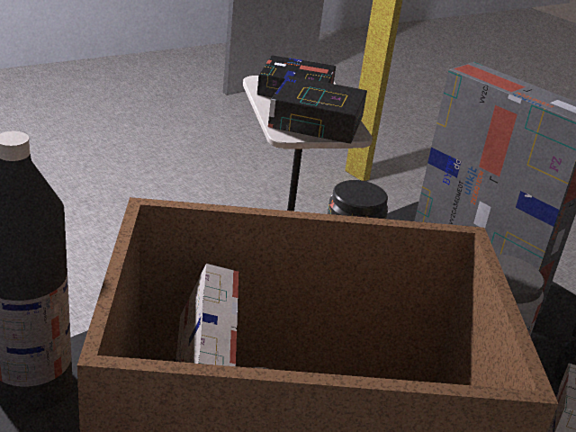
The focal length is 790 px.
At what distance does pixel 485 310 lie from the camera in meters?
0.79

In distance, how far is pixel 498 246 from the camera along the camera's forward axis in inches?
41.79

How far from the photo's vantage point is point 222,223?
0.83 m

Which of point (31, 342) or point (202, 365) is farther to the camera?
point (31, 342)

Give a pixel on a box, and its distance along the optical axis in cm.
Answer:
(510, 164), 101.0 cm

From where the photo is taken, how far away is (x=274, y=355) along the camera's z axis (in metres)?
0.93

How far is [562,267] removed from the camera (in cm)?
271.8

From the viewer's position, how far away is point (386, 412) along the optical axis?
2.095ft

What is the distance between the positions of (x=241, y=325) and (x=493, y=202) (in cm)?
37.9

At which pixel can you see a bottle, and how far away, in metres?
[23,281], 0.757 metres

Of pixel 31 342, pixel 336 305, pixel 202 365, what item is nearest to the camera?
pixel 202 365

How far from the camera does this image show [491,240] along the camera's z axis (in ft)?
3.50

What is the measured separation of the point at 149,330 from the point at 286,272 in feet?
0.59

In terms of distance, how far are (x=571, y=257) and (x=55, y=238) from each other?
2355 mm

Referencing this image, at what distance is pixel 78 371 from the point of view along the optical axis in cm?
61.3

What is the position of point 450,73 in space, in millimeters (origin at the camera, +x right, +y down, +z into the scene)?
(210, -185, 1035)

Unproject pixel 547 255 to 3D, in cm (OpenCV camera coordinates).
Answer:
(33.1, 5.0, 102.4)

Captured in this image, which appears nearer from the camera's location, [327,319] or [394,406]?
[394,406]

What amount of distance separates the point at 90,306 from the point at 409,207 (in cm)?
125.2
